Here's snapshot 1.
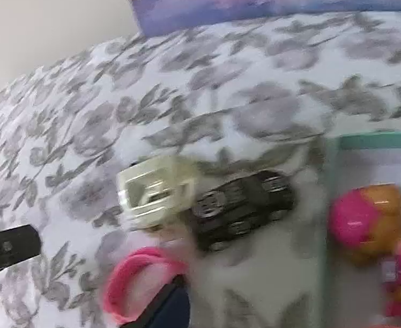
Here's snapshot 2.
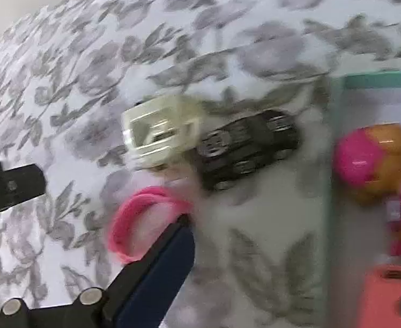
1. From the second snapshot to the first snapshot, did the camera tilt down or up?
up
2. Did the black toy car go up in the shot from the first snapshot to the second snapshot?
yes
